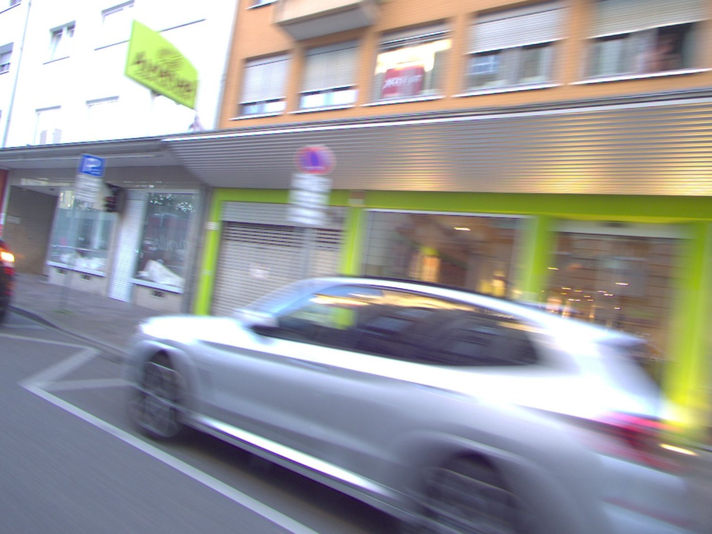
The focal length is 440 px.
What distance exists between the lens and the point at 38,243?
1884cm

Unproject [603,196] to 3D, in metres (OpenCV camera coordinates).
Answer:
(3.73, -1.02, 6.50)

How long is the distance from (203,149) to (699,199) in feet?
29.4

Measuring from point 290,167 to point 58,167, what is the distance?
11.2m

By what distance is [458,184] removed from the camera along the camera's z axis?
24.1ft

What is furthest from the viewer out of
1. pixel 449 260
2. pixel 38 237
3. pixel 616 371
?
pixel 38 237

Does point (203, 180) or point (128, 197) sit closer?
point (203, 180)

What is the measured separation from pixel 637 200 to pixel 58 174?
1755 cm

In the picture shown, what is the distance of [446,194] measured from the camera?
25.9 feet

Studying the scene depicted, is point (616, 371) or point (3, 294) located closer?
point (616, 371)

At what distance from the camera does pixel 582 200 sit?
6.65 metres

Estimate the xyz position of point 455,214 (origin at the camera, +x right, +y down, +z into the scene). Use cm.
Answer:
(177, -90, 777)

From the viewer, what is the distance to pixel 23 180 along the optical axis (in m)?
17.4

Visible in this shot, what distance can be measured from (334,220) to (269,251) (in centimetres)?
196

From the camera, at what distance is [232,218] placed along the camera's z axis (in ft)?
35.6

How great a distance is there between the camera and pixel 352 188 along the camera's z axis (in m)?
8.85

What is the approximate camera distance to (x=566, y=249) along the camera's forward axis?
35.2 feet

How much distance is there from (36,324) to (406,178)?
25.6 feet

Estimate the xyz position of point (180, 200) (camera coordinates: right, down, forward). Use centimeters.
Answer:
(-517, -189, 1321)

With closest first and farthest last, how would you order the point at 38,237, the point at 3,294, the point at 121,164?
the point at 3,294 → the point at 121,164 → the point at 38,237

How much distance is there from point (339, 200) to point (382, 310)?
6365 mm

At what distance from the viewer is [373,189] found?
336 inches

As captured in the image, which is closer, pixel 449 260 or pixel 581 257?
pixel 581 257
